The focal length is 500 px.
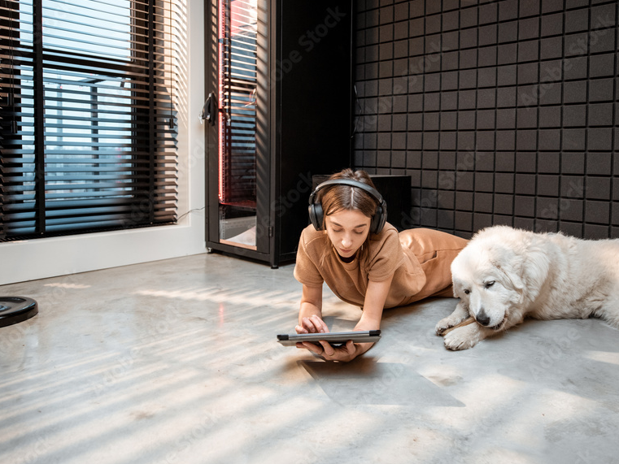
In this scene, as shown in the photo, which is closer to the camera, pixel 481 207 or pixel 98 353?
pixel 98 353

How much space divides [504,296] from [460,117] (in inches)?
66.7

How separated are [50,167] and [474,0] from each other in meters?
2.84

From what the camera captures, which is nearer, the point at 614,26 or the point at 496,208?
the point at 614,26

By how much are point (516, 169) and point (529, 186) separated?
0.14m

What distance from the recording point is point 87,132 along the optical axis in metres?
3.36

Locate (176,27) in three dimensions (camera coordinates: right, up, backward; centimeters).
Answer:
(-96, 149, -367)

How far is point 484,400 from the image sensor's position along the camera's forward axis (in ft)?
4.90

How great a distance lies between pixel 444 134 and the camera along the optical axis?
332 cm

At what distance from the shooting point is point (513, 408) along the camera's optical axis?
1.44 metres

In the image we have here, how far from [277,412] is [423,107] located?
2555 millimetres

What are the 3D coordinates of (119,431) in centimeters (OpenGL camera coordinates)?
(-49, -52, -137)

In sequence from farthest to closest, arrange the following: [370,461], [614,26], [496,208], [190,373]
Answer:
[496,208]
[614,26]
[190,373]
[370,461]

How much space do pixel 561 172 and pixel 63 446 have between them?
2693 mm

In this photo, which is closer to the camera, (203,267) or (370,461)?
(370,461)

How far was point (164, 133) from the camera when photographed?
12.2 feet

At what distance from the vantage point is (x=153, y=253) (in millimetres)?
3618

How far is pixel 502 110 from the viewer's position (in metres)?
3.01

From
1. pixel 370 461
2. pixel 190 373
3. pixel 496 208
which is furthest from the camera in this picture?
pixel 496 208

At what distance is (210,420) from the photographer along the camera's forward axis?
1.41 m

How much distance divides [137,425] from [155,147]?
2.62 m

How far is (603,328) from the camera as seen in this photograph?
2.10 m

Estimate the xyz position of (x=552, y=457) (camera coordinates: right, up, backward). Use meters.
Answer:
(0.59, -0.54, -1.19)
